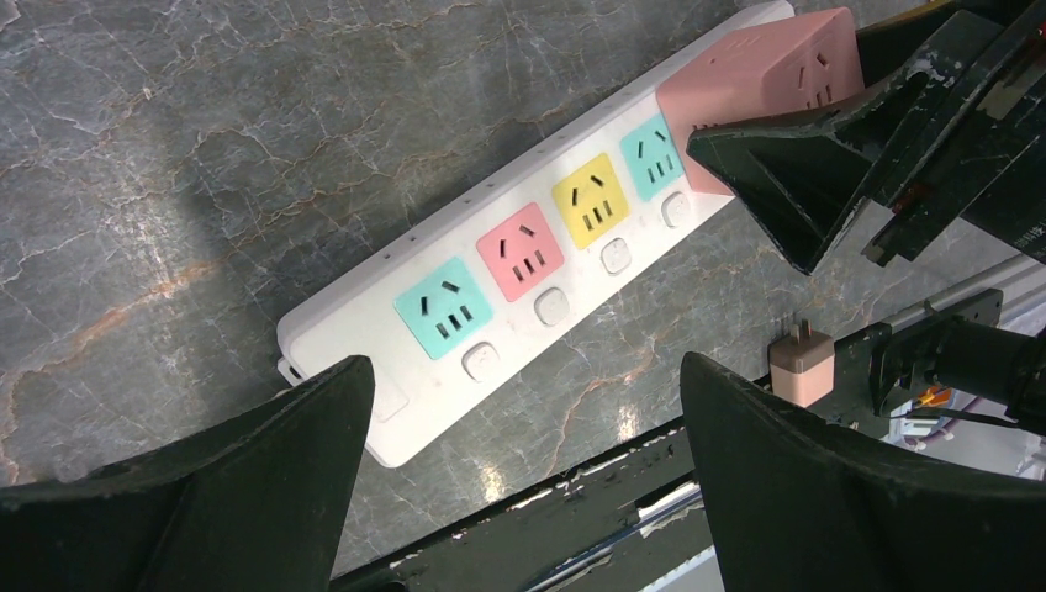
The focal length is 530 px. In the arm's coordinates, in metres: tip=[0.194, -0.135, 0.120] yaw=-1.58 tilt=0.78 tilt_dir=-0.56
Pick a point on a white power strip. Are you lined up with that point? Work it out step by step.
White power strip: pixel (466, 296)
Going straight down, the gripper lands at: (433, 301)
Error right in the picture: about 0.015 m
Error up in the picture: about 0.000 m
Picture right, in the arm's axes = (cos(yaw), sin(yaw)) = (cos(-1.58), sin(-1.58)) = (-0.009, -1.000)
Picture up, in the arm's axes = (-sin(yaw), cos(yaw)) = (1.000, -0.009)
Move = error right * picture right + error up * picture up = 0.015 * (-0.009, -1.000) + 0.000 * (1.000, -0.009) = (0.000, -0.015) m
New position = tip + move = (0.194, -0.135) + (0.000, -0.015) = (0.194, -0.150) m
Distance to move = sqrt(0.000^2 + (-0.015)^2) = 0.015 m
Lined up (within 0.02 m)? 0.015 < 0.02, so yes
